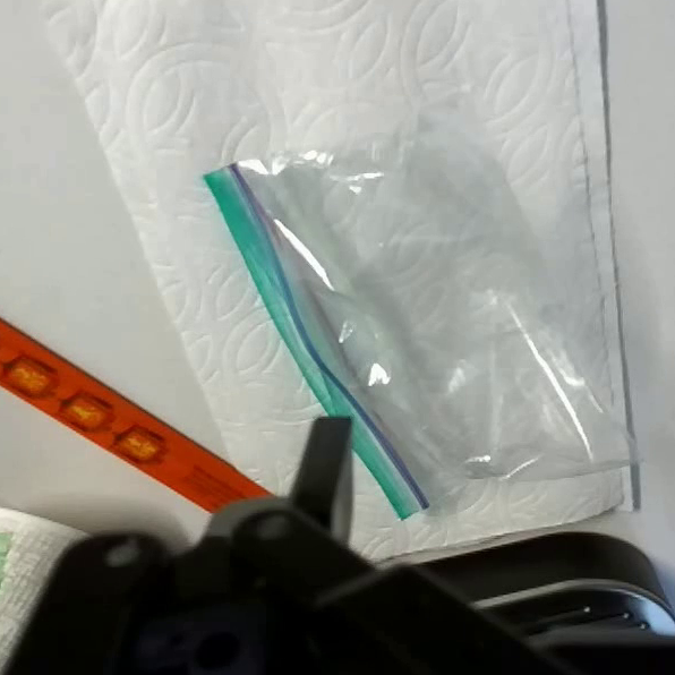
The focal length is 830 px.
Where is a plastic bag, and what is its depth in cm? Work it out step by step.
Position in the image: (383, 236)
Opposite edges: (303, 373), (542, 260)
Size in the image = sqrt((542 - 303)**2 + (373 - 260)**2) = 264 px
Physical size ~ 11.0 cm
Depth = focal length * physical size / size in the image = 830 * 11.0 / 264 = 34.6 cm
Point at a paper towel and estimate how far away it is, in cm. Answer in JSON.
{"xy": [242, 57], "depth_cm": 29.4}
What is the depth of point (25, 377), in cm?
34.7
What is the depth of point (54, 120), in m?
0.30
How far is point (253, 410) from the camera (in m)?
0.37
